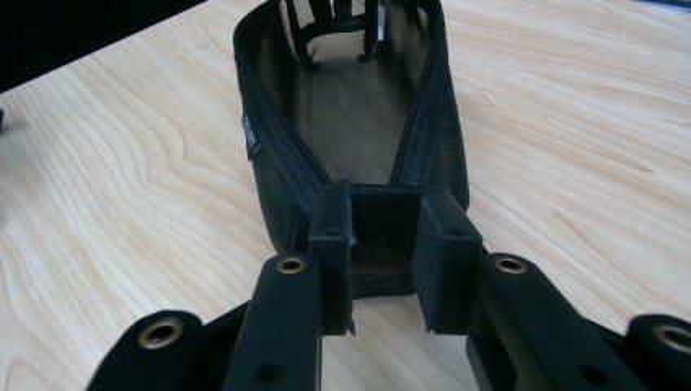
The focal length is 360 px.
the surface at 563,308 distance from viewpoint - 6.0 centimeters
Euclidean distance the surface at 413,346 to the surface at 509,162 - 11.9 centimeters
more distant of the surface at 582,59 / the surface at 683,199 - The surface at 582,59
